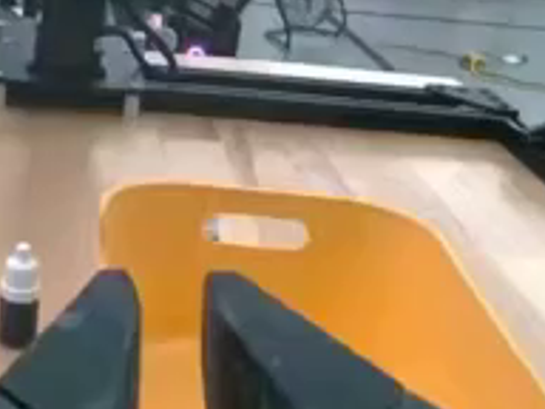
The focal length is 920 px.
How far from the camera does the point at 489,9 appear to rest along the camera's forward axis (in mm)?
4958

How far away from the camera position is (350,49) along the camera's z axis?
4.447 meters

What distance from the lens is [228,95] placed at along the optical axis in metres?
0.774

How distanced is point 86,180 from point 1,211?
0.079 meters

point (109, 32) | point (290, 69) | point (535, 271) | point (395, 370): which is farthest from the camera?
point (290, 69)

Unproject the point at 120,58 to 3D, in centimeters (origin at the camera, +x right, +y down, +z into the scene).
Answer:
(-12.7, -12.2, 75.3)

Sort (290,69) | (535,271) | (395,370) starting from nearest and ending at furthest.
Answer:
(395,370), (535,271), (290,69)

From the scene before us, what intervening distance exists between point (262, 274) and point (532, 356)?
154 mm

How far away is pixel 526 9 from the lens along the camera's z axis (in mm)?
5037

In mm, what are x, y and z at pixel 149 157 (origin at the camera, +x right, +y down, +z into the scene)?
(-91, -34, 662)

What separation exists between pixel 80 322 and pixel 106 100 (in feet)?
2.181

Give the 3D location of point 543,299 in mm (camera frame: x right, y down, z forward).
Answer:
(147, 53, 560)

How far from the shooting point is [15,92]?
2.343ft

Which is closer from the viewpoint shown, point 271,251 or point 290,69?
point 271,251

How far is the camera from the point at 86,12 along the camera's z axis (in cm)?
71.1

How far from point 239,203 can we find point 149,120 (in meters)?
0.331

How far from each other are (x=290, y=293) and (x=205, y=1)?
234 mm

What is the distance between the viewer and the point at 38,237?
0.516m

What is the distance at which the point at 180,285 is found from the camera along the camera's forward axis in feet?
1.398

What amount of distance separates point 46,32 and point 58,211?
0.216 metres

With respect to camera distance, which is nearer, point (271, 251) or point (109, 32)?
point (271, 251)

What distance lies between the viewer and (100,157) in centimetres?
64.6
